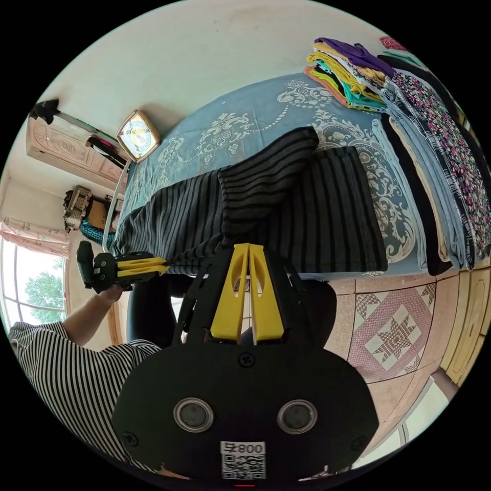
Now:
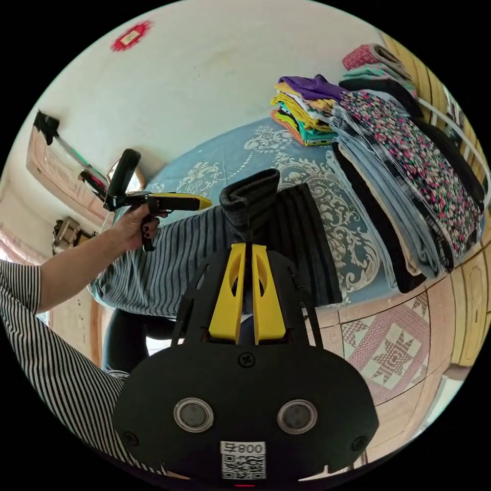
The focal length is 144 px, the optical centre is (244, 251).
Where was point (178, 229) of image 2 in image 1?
[209, 179]
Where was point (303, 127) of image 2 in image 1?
[348, 90]
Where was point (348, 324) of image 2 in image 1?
[362, 295]
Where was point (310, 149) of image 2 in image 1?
[353, 112]
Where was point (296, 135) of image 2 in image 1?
[337, 95]
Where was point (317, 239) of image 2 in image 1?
[364, 205]
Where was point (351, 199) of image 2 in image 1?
[395, 173]
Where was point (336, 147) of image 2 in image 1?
[386, 118]
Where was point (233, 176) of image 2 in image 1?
[268, 128]
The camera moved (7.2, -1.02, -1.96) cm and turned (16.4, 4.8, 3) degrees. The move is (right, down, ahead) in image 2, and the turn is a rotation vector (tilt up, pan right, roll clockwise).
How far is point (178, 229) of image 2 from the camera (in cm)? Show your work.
In image 1: (209, 179)
Lens distortion: too large to triangulate
Estimated depth ~ 47.4 cm
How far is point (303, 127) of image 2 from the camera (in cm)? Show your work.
In image 1: (348, 90)
Lens distortion: too large to triangulate
Estimated depth ~ 35.2 cm
